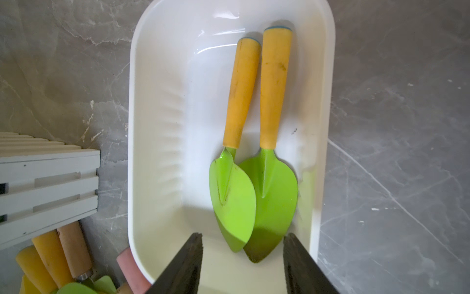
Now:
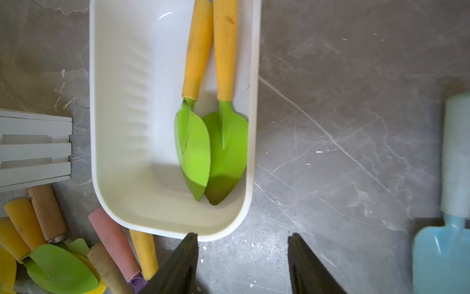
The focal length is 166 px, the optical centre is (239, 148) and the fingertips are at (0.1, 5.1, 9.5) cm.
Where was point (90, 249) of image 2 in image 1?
[118, 291]
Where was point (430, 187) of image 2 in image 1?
out of view
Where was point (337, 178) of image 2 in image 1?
[396, 240]
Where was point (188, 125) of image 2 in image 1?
[230, 178]
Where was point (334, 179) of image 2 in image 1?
[393, 242]
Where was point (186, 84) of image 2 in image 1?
[228, 132]
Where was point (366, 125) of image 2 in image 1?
[435, 184]
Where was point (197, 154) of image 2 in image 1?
[239, 209]
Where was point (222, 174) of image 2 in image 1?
[262, 227]
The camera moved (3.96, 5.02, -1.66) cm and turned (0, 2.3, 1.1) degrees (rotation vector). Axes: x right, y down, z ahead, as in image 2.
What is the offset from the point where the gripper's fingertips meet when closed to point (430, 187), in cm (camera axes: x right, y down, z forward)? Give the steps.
Same point in image 1: out of view, so can't triangulate
Depth ~ 16.7 cm
Right of the camera ~ 19.3 cm
Down from the camera ~ 3.7 cm
Offset = (right, down, depth) - fingertips = (19.3, 3.7, 16.7) - (0.1, 5.1, 9.5) = (19.2, -1.4, 7.2) cm
Would closing now pinch that exact spot? no
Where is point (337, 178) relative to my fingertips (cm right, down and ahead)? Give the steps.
Same point in image 1: (396, 240)
Lens distortion: small
Without the rotation = (396, 240) rotated by (0, -2.3, -1.1) degrees = (385, 234)
Disparity in y = 234 - 178 = 56 px
Pixels from centre = 234 - 148 = 86 px
Depth = (focal length * move down - pixels from centre * move ahead) / disparity = (166 * 5.02 - 86 * (-1.66)) / 56 = (833.32 - (-142.76)) / 56 = 976.08 / 56 = 17.4 cm
Right of the camera = (x - centre x) * depth / focal length = (337 - 239) * 17.4 / 166 = 10.3 cm
Down from the camera = (y - centre y) * depth / focal length = (178 - 148) * 17.4 / 166 = 3.1 cm
Offset = (right, down, depth) - fingertips = (10.3, 3.1, 17.4) - (0.1, 5.1, 9.5) = (10.2, -2.0, 7.9) cm
Would closing now pinch that exact spot? no
